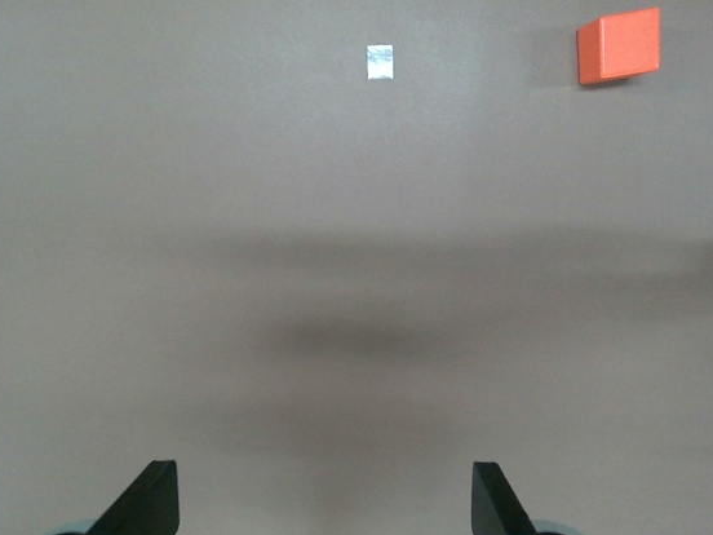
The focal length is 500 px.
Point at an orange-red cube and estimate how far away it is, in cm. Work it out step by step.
Position in the image: (619, 47)
Endpoints: (614, 15), (625, 77)
Size in pixels = sqrt((625 - 614)**2 + (77 - 15)**2) = 63 px
True size ~ 5.1 cm
Distance = focal length * true size / size in pixels = 500 * 5.1 / 63 = 40.5 cm
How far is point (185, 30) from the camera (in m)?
0.468
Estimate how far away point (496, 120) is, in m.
0.482
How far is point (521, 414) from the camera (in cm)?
56.8
